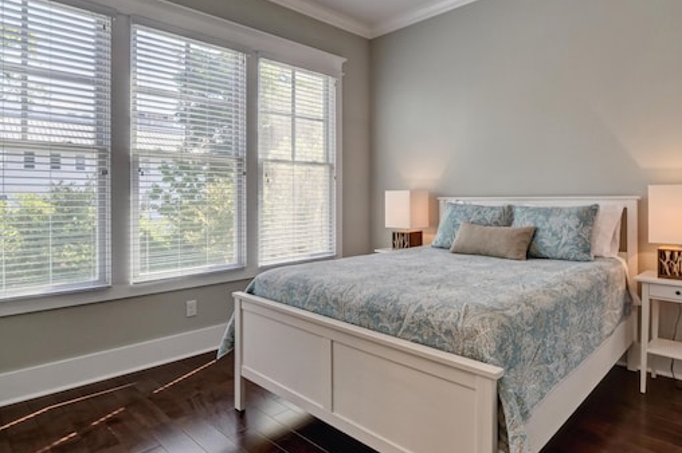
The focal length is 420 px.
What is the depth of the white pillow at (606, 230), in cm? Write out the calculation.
Edge pixels: (611, 204), (604, 256)
Physical span ≈ 35.6 cm
Span in the image = √((611 − 604)² + (256 − 204)²) = 52 px
Distance = focal length × physical span / span in the image = 420 × 35.6 / 52 = 287.5 cm
